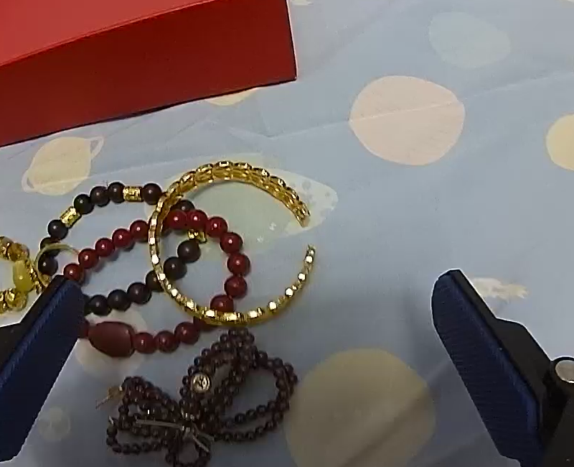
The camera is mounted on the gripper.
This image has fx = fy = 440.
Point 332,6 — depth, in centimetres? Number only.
20.8
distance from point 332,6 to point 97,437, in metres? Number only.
0.222
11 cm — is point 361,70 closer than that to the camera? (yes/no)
no
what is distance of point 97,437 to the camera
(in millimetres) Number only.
132
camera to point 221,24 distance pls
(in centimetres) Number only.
15.1
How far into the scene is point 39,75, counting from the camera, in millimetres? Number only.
156
